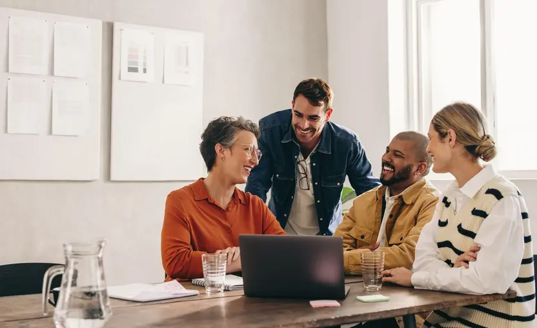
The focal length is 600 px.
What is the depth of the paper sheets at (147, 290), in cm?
180.0
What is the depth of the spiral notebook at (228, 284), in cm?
200.2
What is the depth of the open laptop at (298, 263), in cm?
169.9
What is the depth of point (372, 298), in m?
1.698
